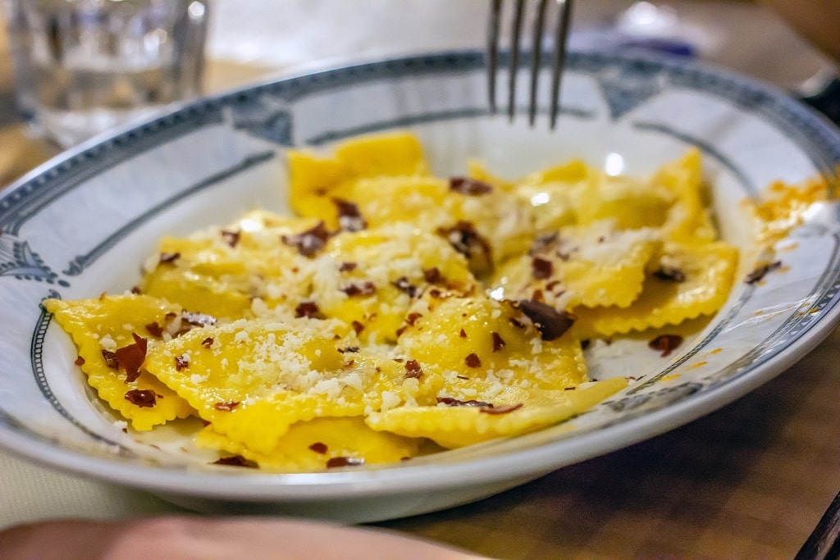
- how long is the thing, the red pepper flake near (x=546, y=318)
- about 16mm
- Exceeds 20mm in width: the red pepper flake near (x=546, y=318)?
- no
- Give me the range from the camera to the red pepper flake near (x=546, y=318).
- about 326mm
